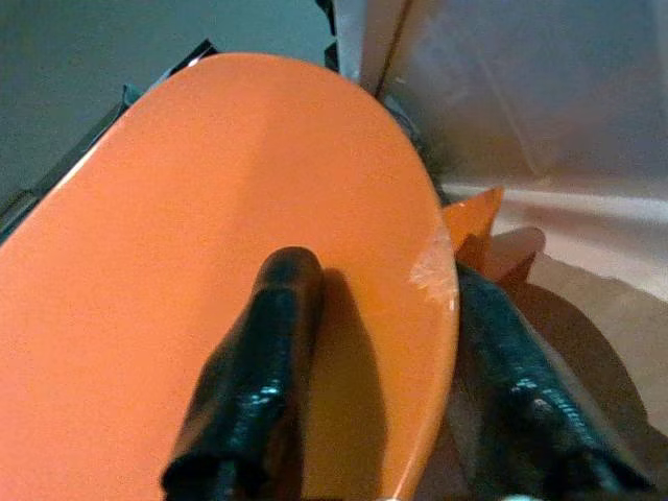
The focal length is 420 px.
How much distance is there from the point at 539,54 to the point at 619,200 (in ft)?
0.281

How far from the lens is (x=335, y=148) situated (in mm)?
117

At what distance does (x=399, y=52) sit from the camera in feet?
1.160

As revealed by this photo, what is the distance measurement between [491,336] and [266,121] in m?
0.102

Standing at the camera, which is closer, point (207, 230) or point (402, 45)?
point (207, 230)

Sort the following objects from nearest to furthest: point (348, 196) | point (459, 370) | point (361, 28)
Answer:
point (459, 370)
point (348, 196)
point (361, 28)

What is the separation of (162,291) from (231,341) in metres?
0.073

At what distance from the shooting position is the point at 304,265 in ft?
0.301

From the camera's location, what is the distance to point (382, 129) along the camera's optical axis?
11.0cm

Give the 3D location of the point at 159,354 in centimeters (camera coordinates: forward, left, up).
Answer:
(11.8, 5.0, -3.1)

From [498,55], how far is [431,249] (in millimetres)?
177

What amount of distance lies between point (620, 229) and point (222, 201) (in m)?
0.199

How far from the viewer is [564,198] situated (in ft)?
0.894

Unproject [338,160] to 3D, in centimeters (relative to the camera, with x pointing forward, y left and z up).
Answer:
(11.5, 0.0, 2.3)

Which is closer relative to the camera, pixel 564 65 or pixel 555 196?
pixel 564 65

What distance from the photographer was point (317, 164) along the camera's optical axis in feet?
0.392

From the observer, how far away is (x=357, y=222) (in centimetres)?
10.4

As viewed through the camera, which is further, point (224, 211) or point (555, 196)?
point (555, 196)

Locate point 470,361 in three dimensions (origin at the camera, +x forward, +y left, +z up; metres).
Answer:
(0.070, -0.022, -0.020)

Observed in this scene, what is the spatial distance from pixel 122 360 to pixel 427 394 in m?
0.096

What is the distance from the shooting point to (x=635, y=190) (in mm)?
193

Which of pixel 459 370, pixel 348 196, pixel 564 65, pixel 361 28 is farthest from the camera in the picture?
pixel 361 28

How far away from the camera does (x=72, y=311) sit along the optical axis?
149 millimetres
